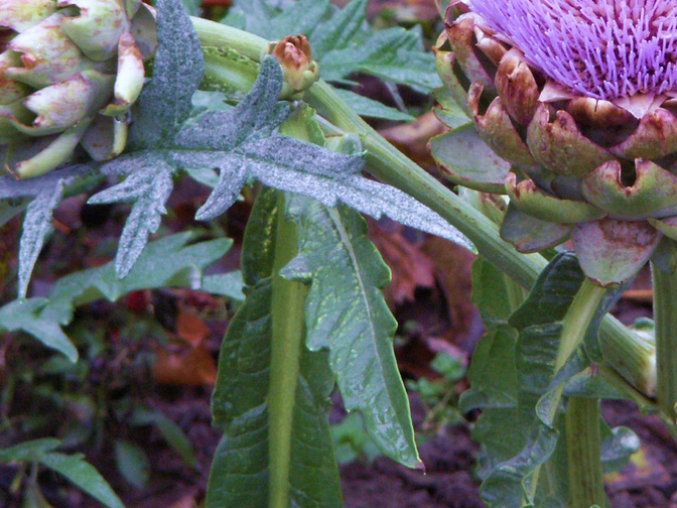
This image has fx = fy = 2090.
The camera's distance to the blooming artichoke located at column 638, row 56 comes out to 57.3 centimeters.
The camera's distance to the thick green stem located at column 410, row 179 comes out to 63.2 centimeters.
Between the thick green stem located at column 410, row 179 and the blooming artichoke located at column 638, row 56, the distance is 9.6 centimeters.
